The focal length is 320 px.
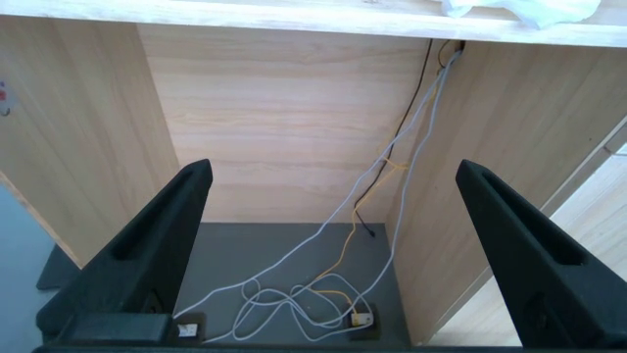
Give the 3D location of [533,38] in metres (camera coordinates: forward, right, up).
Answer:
(0.310, 0.204, 0.136)

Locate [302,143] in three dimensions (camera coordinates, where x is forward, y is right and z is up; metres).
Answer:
(1.023, -0.030, 0.127)

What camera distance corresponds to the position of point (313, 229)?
1.269 meters

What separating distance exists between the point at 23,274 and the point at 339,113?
1149mm

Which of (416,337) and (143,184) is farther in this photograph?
(416,337)

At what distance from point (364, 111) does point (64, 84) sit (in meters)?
0.681

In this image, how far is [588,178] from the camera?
0.463 metres

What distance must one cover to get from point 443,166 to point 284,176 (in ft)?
1.639

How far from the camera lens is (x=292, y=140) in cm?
101.5

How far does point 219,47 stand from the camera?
0.805 m

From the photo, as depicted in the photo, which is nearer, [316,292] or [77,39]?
[77,39]

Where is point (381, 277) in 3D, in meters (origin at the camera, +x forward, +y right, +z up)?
(1.167, 0.240, -0.318)

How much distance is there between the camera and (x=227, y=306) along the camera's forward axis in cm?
108.2

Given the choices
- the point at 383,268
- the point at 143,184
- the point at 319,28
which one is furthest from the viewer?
the point at 383,268

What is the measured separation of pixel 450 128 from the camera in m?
0.822

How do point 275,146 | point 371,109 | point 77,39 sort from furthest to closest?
1. point 275,146
2. point 371,109
3. point 77,39

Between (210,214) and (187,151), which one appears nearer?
(187,151)

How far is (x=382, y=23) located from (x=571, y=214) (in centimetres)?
44.5

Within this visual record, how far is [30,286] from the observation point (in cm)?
110.1

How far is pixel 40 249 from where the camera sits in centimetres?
117.8

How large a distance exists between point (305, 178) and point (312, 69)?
15.48 inches

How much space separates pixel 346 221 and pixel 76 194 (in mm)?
896

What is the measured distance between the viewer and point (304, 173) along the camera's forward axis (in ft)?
3.652
